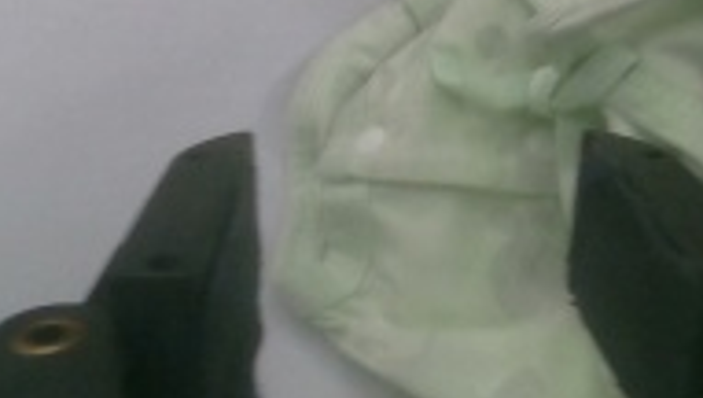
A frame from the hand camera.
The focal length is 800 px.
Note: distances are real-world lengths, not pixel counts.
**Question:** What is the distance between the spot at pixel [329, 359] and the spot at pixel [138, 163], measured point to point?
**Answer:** It's about 2.9 inches.

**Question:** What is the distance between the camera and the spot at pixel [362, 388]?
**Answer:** Looks like 7.2 inches.

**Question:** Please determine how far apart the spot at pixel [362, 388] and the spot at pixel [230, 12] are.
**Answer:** Close to 5.0 inches.

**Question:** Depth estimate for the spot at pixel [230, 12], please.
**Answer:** Somewhere near 9.8 inches.

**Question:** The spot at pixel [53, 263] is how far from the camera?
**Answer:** Around 7.6 inches.

